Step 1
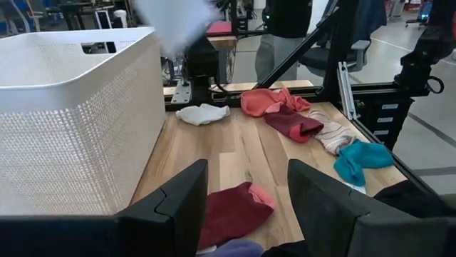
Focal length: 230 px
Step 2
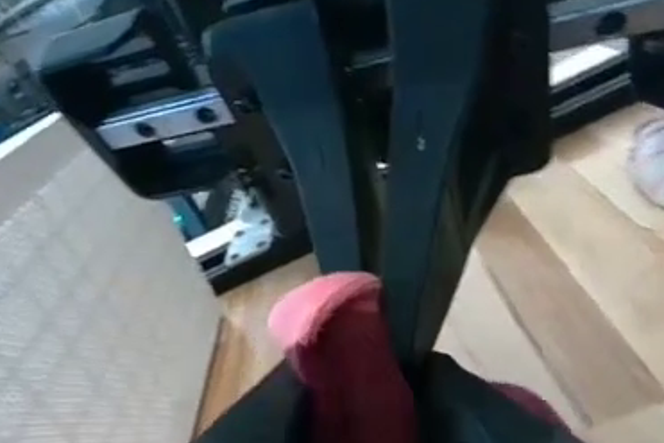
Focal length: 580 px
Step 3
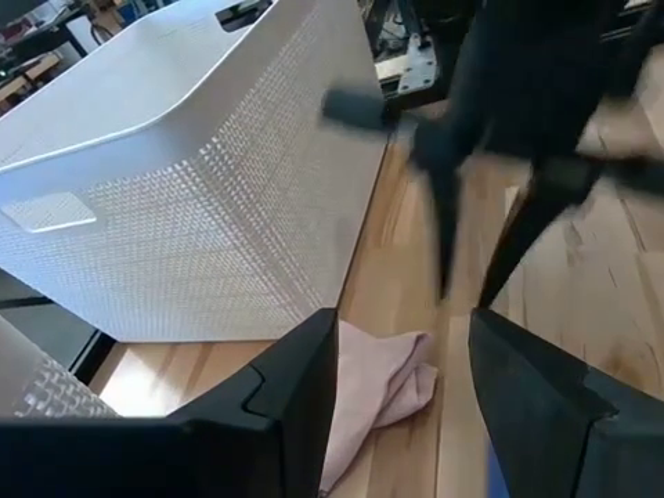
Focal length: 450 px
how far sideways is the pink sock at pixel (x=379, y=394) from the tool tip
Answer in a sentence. The left/right displacement of the pink sock at pixel (x=379, y=394) relative to the tool tip is 0.003 metres left.
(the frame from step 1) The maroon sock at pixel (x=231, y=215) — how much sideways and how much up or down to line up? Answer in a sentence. Pointing the fingers straight at the maroon sock at pixel (x=231, y=215) calls for a shift of 0.007 metres left and 0.169 metres down.
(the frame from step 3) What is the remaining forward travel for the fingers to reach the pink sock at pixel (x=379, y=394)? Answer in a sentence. For the fingertips to be even with the pink sock at pixel (x=379, y=394), the arm must advance 0.150 metres.
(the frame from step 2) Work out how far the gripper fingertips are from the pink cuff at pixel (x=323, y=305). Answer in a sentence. From the fingertips, the distance to the pink cuff at pixel (x=323, y=305) comes to 0.026 metres.
